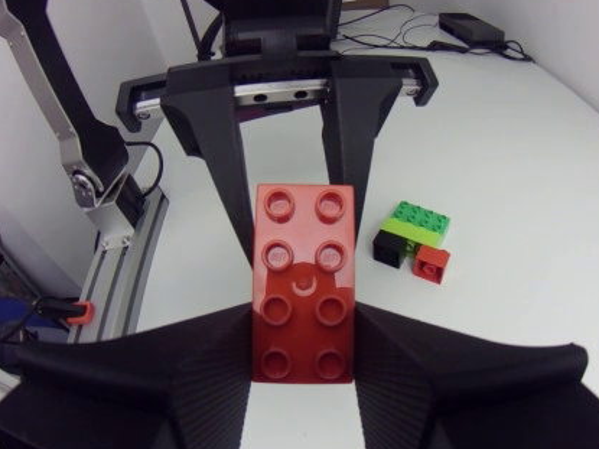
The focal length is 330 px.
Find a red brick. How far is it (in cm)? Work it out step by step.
Position in the image: (302, 254)
Endpoints: (303, 185), (303, 383)
Size in the image = 383 - 185 = 198 px
True size ≈ 6.1 cm
Distance = focal length * true size / size in the image = 330 * 6.1 / 198 = 10.2 cm
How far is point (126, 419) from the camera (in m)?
0.032
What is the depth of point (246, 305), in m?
0.095
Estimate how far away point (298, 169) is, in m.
0.487
